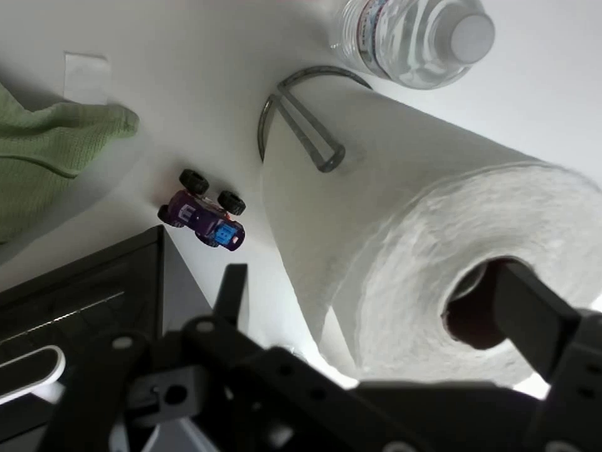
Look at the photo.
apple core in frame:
No
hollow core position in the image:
(468, 317)
